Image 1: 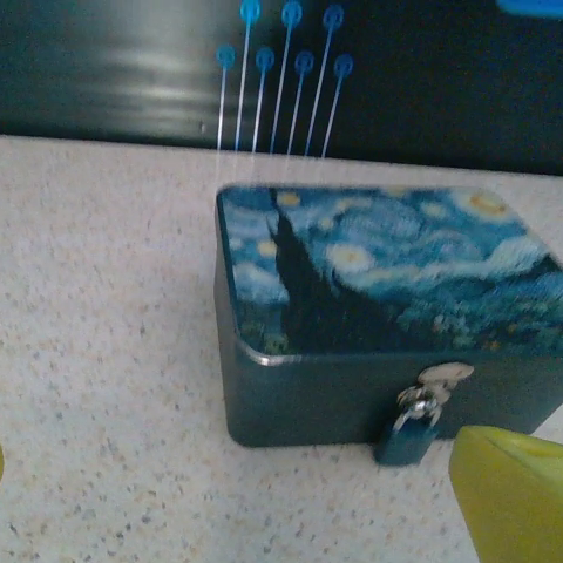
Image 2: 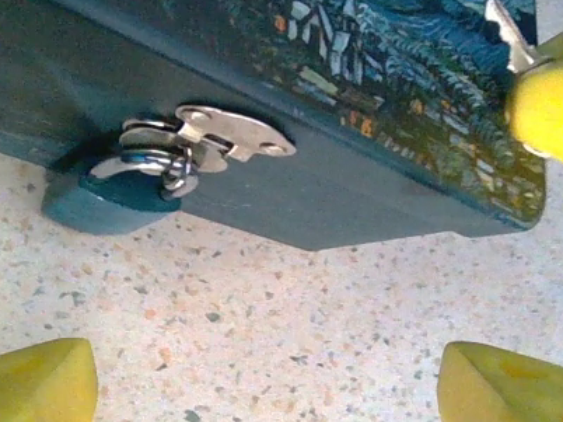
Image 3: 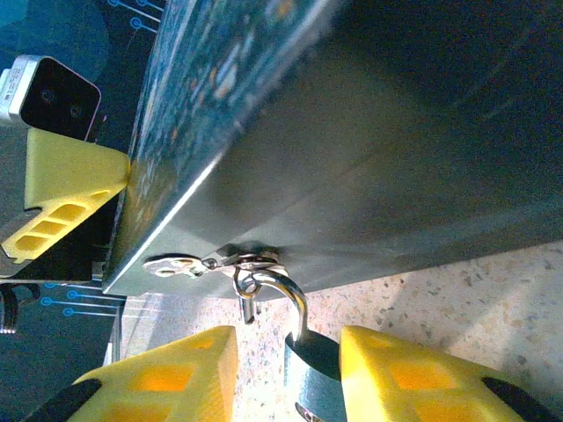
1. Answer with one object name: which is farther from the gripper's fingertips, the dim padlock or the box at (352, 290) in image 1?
the dim padlock
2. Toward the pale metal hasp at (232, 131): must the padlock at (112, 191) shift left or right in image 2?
right
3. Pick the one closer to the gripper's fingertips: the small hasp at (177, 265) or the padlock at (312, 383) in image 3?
the padlock
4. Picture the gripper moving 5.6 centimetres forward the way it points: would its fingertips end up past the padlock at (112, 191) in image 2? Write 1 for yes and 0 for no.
1
